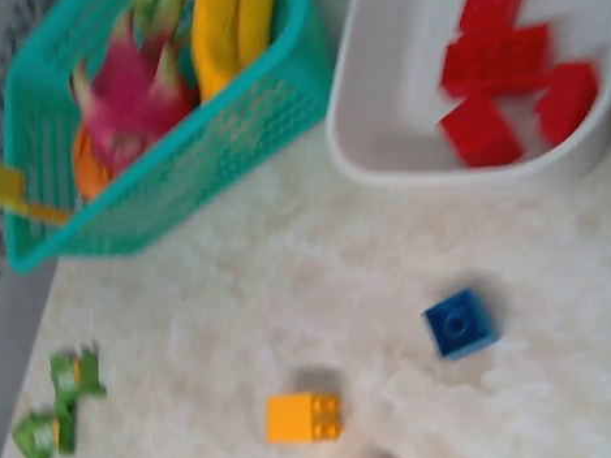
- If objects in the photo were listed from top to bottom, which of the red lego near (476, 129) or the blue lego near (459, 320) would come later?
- The blue lego.
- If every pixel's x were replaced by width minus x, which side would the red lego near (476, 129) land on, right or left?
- Left.
